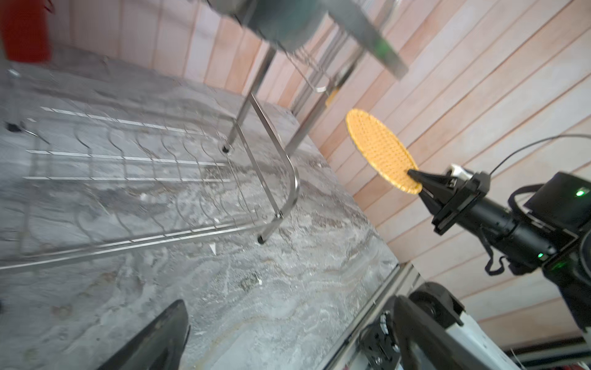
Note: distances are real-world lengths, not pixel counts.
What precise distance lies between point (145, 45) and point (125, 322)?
575 millimetres

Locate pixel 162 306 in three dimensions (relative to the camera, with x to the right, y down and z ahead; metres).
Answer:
(-0.159, 0.134, 0.259)

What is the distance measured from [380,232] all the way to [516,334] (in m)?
0.403

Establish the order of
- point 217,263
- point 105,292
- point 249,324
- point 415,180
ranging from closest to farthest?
1. point 105,292
2. point 249,324
3. point 217,263
4. point 415,180

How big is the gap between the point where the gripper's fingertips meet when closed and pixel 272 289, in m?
0.284

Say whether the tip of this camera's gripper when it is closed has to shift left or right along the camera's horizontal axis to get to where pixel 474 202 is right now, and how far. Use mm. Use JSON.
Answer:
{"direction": "right", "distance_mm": 274}

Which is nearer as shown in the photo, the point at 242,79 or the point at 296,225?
the point at 296,225

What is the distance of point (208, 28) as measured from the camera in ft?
1.835

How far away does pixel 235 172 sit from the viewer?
47.6 cm

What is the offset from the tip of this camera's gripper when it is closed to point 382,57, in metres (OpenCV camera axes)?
(0.079, -0.155, 0.079)

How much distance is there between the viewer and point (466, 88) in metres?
0.582

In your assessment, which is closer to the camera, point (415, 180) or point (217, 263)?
point (217, 263)

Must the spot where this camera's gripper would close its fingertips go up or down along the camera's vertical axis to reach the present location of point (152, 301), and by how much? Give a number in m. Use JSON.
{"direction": "down", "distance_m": 0.077}

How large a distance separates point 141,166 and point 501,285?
906 millimetres

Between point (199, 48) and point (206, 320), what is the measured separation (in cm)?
63.0

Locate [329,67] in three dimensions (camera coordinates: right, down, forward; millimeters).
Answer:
(162, -462, 833)

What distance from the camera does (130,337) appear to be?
22.7 cm

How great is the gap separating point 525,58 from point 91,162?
935 mm

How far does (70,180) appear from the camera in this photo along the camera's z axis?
283 mm

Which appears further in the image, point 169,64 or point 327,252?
point 169,64

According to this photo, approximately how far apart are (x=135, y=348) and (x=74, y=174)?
34.5 centimetres

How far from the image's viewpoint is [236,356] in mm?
272

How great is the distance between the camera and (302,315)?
359 millimetres

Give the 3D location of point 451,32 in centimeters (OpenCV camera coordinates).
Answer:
(46.3, -42.3, 59.1)

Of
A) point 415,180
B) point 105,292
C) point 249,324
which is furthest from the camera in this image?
point 415,180

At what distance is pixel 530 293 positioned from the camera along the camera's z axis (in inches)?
20.94

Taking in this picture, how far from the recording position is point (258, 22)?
164mm
